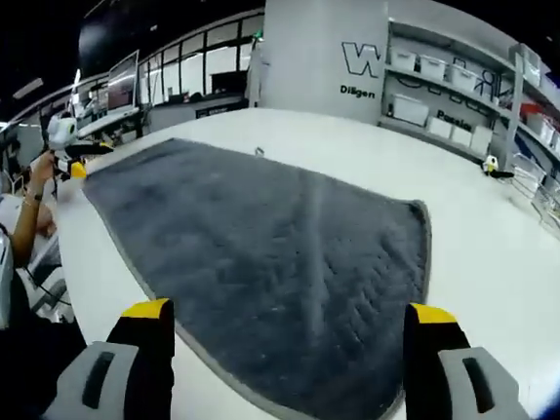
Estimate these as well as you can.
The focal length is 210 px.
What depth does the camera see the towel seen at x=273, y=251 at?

Roughly 21.0 centimetres.

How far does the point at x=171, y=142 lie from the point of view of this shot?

About 53.8 centimetres.

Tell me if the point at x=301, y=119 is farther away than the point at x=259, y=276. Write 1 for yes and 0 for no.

1

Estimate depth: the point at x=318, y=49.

The point at x=318, y=49 sits about 207.9 centimetres away.

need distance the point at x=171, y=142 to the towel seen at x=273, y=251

52.2 centimetres

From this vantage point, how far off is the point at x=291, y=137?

Somewhere near 58.2 centimetres.

